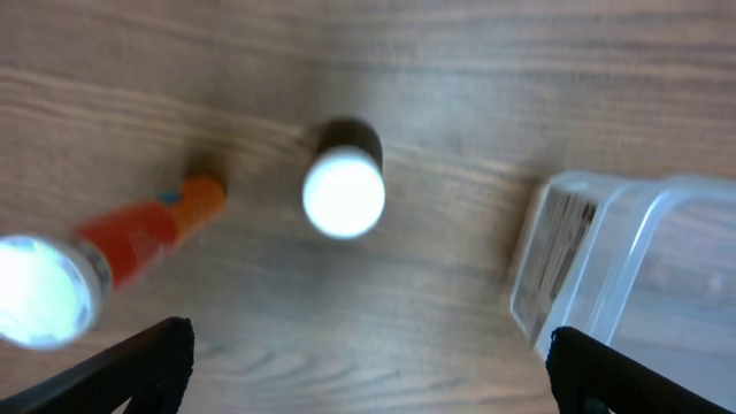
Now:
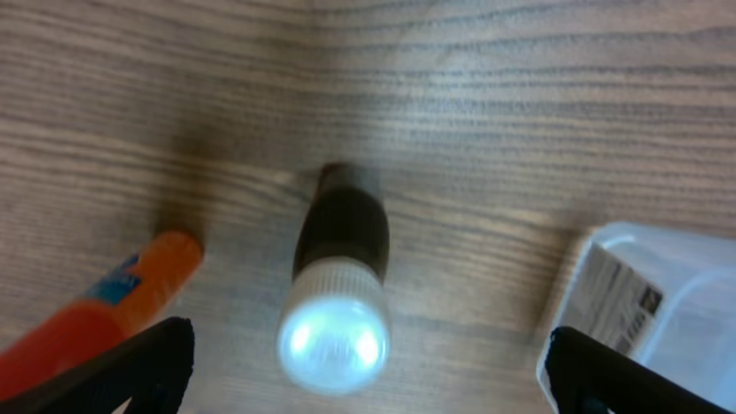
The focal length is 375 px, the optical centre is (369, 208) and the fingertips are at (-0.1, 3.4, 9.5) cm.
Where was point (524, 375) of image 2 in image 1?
[500, 310]
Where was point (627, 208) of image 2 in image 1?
[579, 161]
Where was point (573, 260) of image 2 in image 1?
[536, 204]
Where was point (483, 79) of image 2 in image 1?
[458, 51]
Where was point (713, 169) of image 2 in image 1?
[645, 129]
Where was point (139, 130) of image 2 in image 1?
[179, 89]
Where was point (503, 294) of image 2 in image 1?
[479, 237]
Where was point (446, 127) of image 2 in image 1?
[429, 90]
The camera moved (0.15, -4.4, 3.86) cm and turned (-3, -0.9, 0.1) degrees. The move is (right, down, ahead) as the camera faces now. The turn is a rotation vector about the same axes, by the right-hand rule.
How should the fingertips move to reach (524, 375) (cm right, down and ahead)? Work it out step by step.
Same point in image 1: (500, 310)
Lens distortion: small
Corrected for the turn = (500, 310) rotated by (3, 0.9, -0.1) degrees = (505, 289)
Disparity in y = 289 - 375 = -86 px
Pixels from centre = 289 - 208 = 81 px
Depth = (focal length × move down - pixels from centre × move ahead) / disparity = (375 × (-4.4) - 81 × 3.86) / (-86) = (-1650 - 312.66) / (-86) = -1962.66 / (-86) = 22.8 cm
Right of the camera ≈ 9.5 cm
Down from the camera ≈ 10.3 cm
Offset = (right, down, depth) - fingertips = (9.5, 10.3, 22.8) - (-0.1, 3.4, 9.5) = (9.6, 6.9, 13.3) cm
Would closing now pinch that exact spot? no
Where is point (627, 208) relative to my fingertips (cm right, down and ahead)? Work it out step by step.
Same point in image 1: (579, 161)
Lens distortion: small
Corrected for the turn = (579, 161) rotated by (3, 0.9, -0.1) degrees = (588, 140)
Disparity in y = 140 - 208 = -68 px
Pixels from centre = 140 - 208 = -68 px
Depth = (focal length × move down - pixels from centre × move ahead) / disparity = (375 × (-4.4) - (-68) × 3.86) / (-68) = (-1650 - (-262.48)) / (-68) = -1387.52 / (-68) = 20.4 cm
Right of the camera ≈ 14.2 cm
Down from the camera ≈ 0.0 cm
Offset = (right, down, depth) - fingertips = (14.2, 0.0, 20.4) - (-0.1, 3.4, 9.5) = (14.3, -3.4, 10.9) cm
Would closing now pinch that exact spot? no
